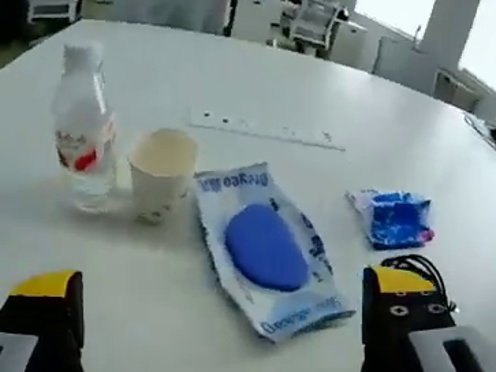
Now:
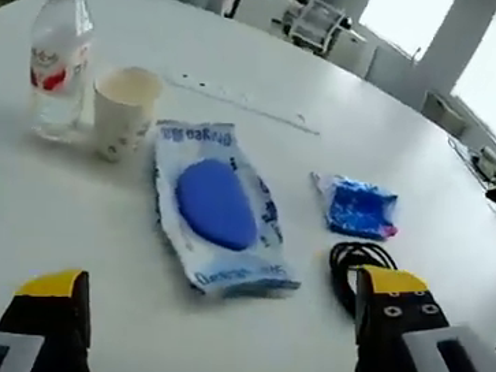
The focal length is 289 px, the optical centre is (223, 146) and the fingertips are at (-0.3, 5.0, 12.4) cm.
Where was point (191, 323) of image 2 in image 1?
[263, 367]
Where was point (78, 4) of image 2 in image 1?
[96, 78]
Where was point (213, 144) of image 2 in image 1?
[251, 187]
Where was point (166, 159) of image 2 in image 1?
[209, 214]
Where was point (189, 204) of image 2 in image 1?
[241, 255]
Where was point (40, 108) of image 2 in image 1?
[72, 184]
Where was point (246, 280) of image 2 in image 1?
[308, 321]
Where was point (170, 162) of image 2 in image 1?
[214, 216]
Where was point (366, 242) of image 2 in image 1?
[409, 253]
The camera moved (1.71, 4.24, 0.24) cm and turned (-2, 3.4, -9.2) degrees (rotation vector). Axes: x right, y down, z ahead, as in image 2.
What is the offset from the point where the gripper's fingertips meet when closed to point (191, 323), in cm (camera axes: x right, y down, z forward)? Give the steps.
In image 1: (263, 367)
Lens distortion: too large to triangulate
Depth by eye ~ 19.0 cm
Right of the camera ~ -2.4 cm
Down from the camera ~ 13.5 cm
From the fingertips = (right, down, depth) - fingertips = (-2.4, 13.5, 19.0) - (-0.3, 5.0, 12.4) = (-2.1, 8.5, 6.6) cm
Between the fingers? no
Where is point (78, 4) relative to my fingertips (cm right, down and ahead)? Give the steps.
In image 1: (96, 78)
Lens distortion: too large to triangulate
Depth by eye ~ 20.0 cm
Right of the camera ~ -12.2 cm
Down from the camera ~ -11.9 cm
From the fingertips = (right, down, depth) - fingertips = (-12.2, -11.9, 20.0) - (-0.3, 5.0, 12.4) = (-11.9, -16.9, 7.6) cm
Between the fingers? no
